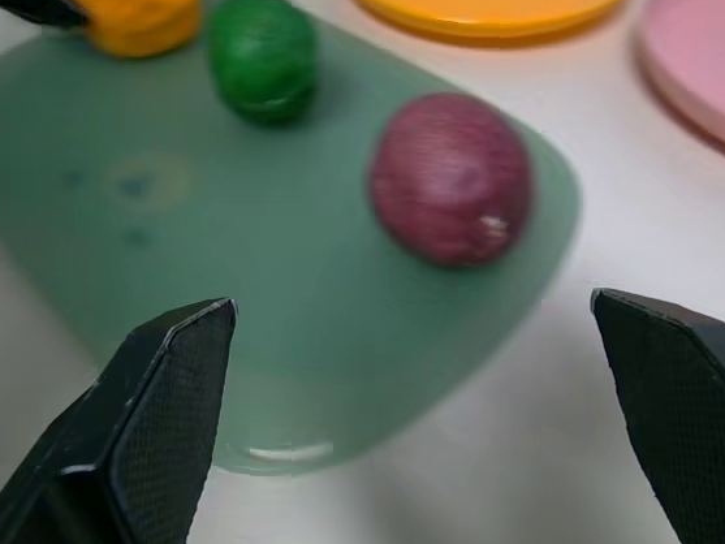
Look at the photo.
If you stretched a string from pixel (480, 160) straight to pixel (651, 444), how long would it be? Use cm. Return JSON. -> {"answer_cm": 10.5}
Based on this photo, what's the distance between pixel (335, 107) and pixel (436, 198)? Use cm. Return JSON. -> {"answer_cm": 11.7}
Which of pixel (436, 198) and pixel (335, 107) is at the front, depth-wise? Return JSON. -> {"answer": "pixel (436, 198)"}
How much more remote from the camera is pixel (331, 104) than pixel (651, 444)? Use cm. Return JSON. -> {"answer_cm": 18.0}
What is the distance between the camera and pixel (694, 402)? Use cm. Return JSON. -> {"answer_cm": 7.0}
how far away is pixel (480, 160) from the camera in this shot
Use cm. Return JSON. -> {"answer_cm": 16.4}
